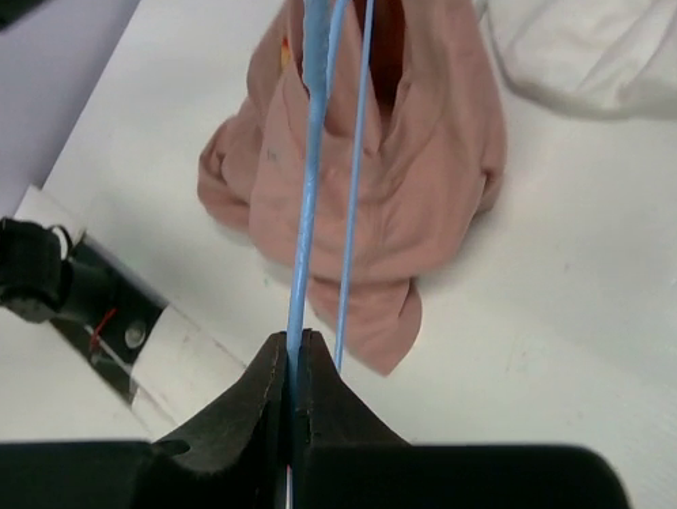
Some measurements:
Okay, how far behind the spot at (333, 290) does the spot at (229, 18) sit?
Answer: approx. 21.7 cm
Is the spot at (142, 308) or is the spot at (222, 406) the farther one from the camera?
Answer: the spot at (142, 308)
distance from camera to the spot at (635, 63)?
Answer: approx. 35.8 cm
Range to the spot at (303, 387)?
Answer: approx. 10.0 cm
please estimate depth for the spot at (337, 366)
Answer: approx. 43.3 cm
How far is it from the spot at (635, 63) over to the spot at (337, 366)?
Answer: approx. 29.9 cm
